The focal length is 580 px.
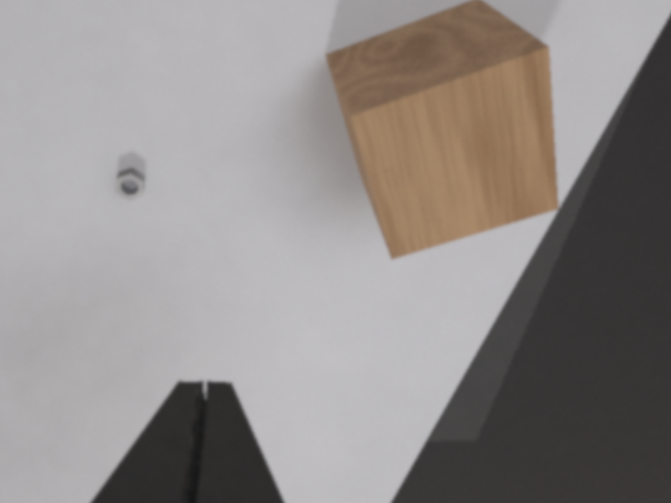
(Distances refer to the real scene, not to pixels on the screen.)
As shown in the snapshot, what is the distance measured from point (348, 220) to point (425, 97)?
8.4 centimetres

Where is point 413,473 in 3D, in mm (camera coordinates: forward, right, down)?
(1887, 240, 704)

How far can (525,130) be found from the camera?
0.159m

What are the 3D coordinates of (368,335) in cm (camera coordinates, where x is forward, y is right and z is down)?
(26.5, 1.4, 3.8)

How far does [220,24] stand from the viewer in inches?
6.92

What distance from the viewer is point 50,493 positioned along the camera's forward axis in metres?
0.306

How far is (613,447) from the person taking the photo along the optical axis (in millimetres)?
1928

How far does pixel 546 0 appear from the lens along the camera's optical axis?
0.189 meters

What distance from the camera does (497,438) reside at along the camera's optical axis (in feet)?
5.994

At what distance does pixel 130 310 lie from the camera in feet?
0.777

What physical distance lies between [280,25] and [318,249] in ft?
0.287

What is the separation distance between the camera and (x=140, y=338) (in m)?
0.247
